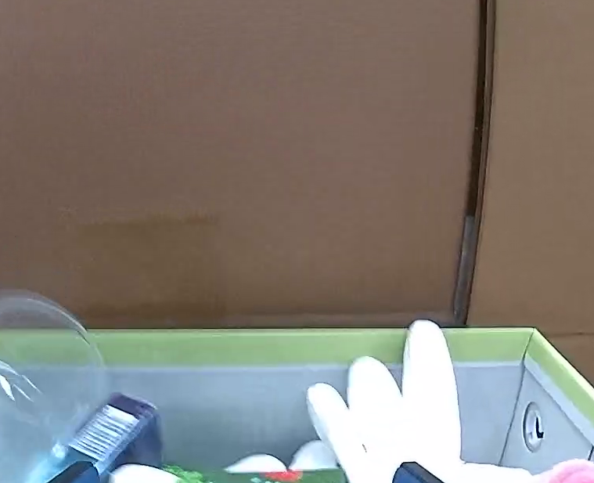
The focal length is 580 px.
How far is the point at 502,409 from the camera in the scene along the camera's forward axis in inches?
11.32

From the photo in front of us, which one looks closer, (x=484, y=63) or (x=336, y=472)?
(x=336, y=472)

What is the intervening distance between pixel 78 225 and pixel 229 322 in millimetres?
89

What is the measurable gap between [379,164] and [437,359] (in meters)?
0.10

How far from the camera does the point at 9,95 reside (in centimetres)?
24.6

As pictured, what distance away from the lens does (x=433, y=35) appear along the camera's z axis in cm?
26.9

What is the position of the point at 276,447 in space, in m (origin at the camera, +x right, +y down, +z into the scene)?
(-0.009, 0.102, 0.279)

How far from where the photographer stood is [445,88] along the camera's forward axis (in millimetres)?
277

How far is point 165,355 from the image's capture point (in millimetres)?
264

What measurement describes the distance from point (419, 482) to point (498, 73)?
22.8 cm

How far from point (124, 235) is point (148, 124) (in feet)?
0.18

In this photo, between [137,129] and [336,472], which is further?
[137,129]

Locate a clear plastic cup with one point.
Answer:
(19,410)

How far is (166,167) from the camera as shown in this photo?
26.7cm

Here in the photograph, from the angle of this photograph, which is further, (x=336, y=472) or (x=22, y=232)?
(x=22, y=232)

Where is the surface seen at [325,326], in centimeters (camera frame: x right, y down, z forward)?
(1.5, 4.4, 29.9)

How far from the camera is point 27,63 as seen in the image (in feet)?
0.80

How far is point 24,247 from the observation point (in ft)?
0.86
